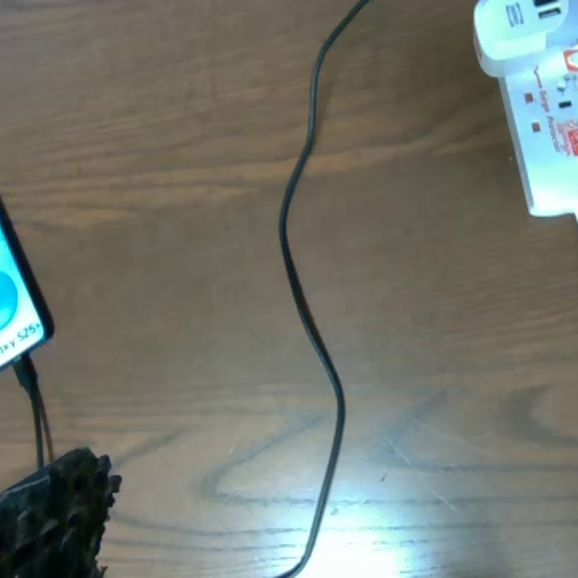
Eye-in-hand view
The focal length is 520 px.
The vertical component of the socket at pixel (x=561, y=109)'s offset from the gripper axis, in the wrist image, is 3.3 centimeters up.
For alignment with the socket at pixel (x=561, y=109), the direction of travel is right.
Counting only the direction the gripper points, the socket at pixel (x=561, y=109) is ahead of the jaw tips by 30.6 centimeters.
